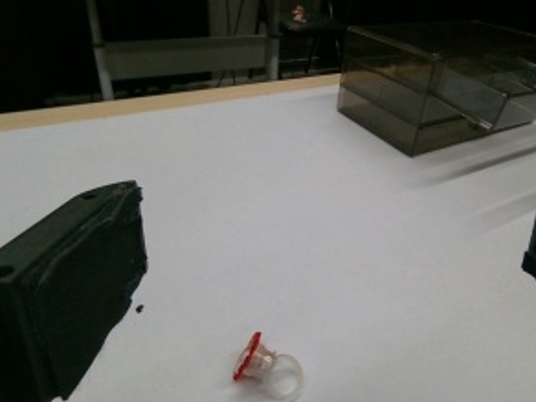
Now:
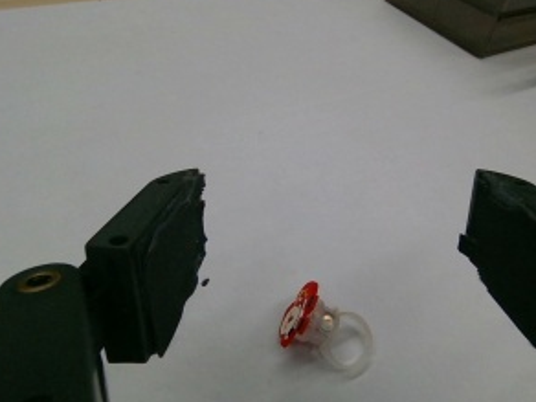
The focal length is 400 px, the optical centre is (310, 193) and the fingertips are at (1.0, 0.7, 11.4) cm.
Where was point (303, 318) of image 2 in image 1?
[248, 357]
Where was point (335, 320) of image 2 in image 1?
[273, 359]
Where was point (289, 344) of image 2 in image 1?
[238, 378]
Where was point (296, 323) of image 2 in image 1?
[243, 361]
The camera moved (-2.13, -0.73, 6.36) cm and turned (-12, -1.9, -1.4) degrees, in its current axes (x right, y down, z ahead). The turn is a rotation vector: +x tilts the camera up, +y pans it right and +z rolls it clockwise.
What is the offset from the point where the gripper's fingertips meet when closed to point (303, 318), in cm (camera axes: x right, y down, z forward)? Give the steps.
Same point in image 1: (248, 357)
Lens distortion: small
Corrected for the turn = (248, 357) rotated by (12, 1.9, 1.4) degrees = (262, 264)
Shift in y = 264 − 318 = -54 px
Pixels from centre = 264 − 193 = 71 px
Depth = (focal length × move down − pixels from centre × move ahead) / shift = (400 × (-0.73) − 71 × 6.36) / (-54) = (-292 − 451.56) / (-54) = -743.56 / (-54) = 13.8 cm
Right of the camera = (x − centre x) × depth / focal length = (303 − 310) × 13.8 / 400 = -0.2 cm
Down from the camera = (y − centre y) × depth / focal length = (318 − 193) × 13.8 / 400 = 4.3 cm
From the fingertips = (right, down, depth) − fingertips = (-0.2, 4.3, 13.8) − (1.0, 0.7, 11.4) = (-1.2, 3.6, 2.4) cm
Is that point where the fingertips would close? no
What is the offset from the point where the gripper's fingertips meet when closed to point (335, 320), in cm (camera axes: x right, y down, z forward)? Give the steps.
Same point in image 1: (273, 359)
Lens distortion: small
Corrected for the turn = (273, 359) rotated by (12, 1.9, 1.4) degrees = (285, 266)
Shift in y = 266 − 320 = -54 px
Pixels from centre = 266 − 193 = 73 px
Depth = (focal length × move down − pixels from centre × move ahead) / shift = (400 × (-0.73) − 73 × 6.36) / (-54) = (-292 − 464.28) / (-54) = -756.28 / (-54) = 14.0 cm
Right of the camera = (x − centre x) × depth / focal length = (335 − 310) × 14.0 / 400 = 0.9 cm
Down from the camera = (y − centre y) × depth / focal length = (320 − 193) × 14.0 / 400 = 4.4 cm
From the fingertips = (right, down, depth) − fingertips = (0.9, 4.4, 14.0) − (1.0, 0.7, 11.4) = (-0.1, 3.7, 2.6) cm
Is that point where the fingertips would close? no
